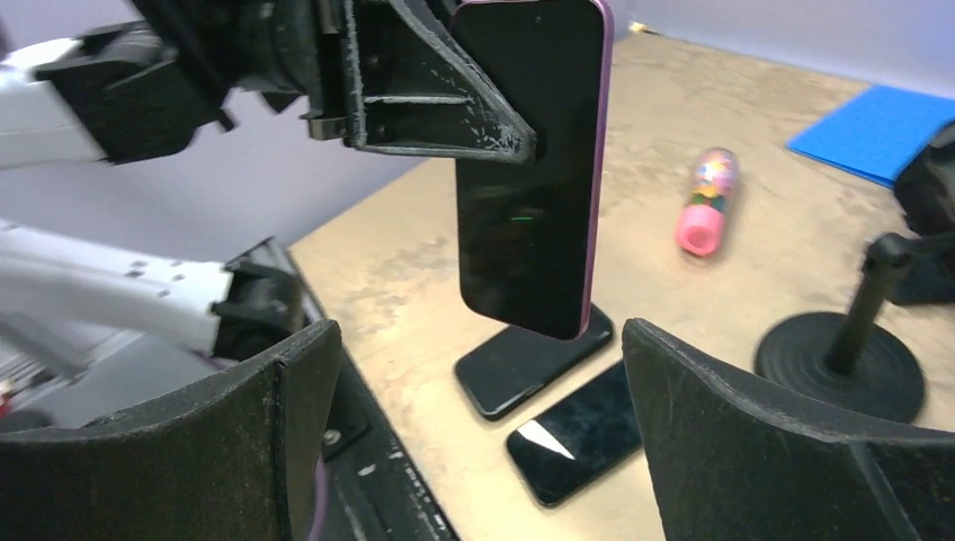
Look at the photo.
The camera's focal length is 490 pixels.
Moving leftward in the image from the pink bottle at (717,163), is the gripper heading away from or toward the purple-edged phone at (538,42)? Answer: toward
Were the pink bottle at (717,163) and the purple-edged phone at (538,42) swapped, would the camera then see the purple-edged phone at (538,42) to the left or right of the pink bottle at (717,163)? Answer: right
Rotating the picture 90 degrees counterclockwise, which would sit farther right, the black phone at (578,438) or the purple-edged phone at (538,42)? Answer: the black phone
